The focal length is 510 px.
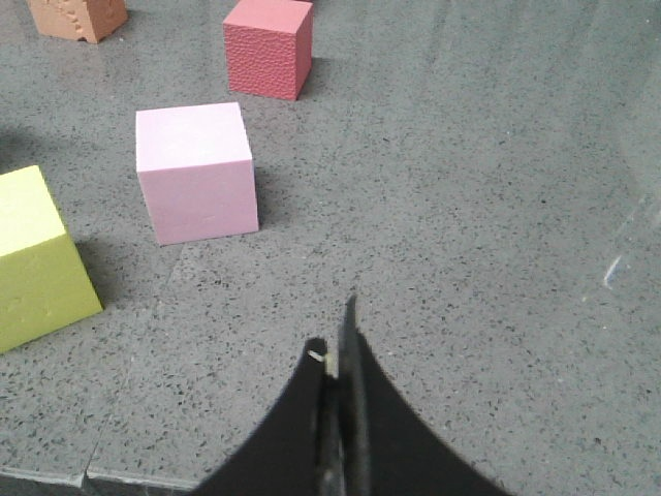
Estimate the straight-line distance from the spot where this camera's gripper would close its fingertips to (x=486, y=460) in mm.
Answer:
156

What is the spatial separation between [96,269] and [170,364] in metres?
0.084

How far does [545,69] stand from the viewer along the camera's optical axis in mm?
505

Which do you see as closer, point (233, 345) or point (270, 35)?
point (233, 345)

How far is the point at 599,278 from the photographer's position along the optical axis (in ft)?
1.041

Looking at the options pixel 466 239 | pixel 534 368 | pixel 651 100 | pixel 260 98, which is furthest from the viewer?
pixel 651 100

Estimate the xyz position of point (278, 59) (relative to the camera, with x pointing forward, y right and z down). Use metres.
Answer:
(0.416, -0.040, -0.144)

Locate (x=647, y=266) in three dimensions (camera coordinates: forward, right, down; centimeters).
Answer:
(32.6, 20.3, 1.9)

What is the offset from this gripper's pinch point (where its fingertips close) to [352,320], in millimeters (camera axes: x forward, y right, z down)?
(20, 4, -9)

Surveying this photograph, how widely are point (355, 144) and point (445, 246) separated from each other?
0.121m

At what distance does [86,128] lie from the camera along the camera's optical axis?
0.400 m

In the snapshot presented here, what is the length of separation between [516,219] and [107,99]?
339 mm

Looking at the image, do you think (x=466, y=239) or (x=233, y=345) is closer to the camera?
(x=233, y=345)

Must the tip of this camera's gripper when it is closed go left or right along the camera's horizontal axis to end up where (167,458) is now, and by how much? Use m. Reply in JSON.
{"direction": "left", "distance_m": 0.075}

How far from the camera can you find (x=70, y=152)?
378 mm

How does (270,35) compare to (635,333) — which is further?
(270,35)

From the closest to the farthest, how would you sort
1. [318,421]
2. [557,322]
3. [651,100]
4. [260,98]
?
1. [318,421]
2. [557,322]
3. [260,98]
4. [651,100]

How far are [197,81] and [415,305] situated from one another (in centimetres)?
29.3

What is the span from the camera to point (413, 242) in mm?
331

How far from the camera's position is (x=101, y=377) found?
25.5 cm

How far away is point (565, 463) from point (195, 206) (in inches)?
9.19

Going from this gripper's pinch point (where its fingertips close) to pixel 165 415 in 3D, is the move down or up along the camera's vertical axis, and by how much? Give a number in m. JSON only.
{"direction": "down", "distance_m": 0.054}

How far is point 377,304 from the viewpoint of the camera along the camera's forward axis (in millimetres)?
295

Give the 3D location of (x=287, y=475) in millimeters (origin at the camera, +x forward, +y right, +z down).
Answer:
(66, -5, 31)

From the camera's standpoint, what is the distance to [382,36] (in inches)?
21.19

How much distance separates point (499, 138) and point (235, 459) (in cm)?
39.5

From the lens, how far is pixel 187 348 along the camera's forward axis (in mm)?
269
